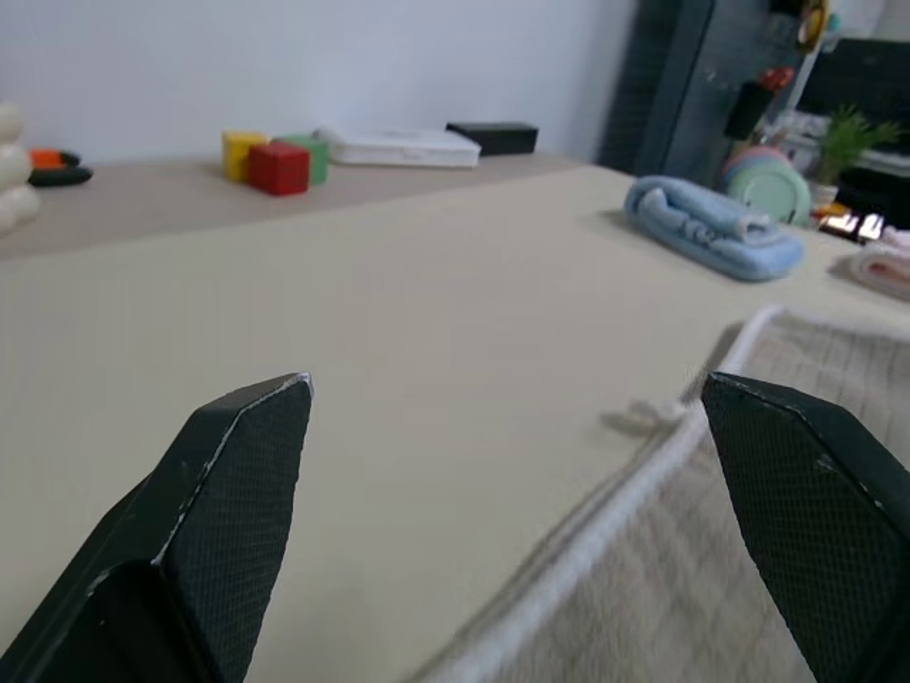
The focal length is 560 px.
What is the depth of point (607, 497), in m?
0.225
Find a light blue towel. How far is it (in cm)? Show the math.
Position in the image: (687, 216)
Opposite edges: (632, 189), (791, 269)
Span in the image = sqrt((791 - 632)^2 + (269 - 189)^2) = 178 px
Physical span ≈ 17.7 cm
Distance = focal length * physical span / span in the image = 560 * 17.7 / 178 = 55.7 cm
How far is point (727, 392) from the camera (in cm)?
9.4
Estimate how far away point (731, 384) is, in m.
0.093
